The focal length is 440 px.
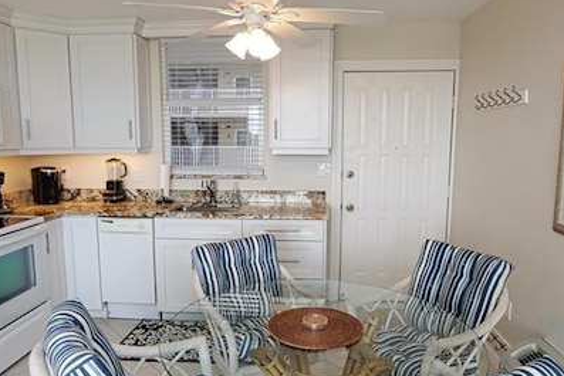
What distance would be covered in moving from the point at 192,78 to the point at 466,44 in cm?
227

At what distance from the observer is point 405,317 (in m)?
2.26

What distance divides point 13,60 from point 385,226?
3270 millimetres

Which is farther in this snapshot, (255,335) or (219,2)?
(219,2)

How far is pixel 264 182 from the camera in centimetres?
387

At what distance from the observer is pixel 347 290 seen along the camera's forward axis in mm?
2459

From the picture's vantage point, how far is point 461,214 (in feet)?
11.7

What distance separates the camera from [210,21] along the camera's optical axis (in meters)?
3.53

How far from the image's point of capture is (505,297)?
200 centimetres

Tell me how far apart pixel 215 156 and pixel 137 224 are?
929 mm

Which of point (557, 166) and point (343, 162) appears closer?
point (557, 166)

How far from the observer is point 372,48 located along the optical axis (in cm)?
373

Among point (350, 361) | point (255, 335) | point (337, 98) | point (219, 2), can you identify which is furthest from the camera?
point (337, 98)

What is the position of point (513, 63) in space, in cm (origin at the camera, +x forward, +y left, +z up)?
(275, -143, 77)

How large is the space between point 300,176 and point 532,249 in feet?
6.29

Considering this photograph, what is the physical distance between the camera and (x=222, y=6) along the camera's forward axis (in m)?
3.22

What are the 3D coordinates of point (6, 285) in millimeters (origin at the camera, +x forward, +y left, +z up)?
(2737, 1737, -620)

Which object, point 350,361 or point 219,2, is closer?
point 350,361

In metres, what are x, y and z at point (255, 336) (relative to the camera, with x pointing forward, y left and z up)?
(1.94, 0.12, -0.67)

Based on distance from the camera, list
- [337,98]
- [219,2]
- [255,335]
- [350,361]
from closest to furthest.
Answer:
[350,361], [255,335], [219,2], [337,98]

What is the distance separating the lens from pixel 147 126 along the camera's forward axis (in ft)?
12.4

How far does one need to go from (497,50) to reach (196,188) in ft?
8.42

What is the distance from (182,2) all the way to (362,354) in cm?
259
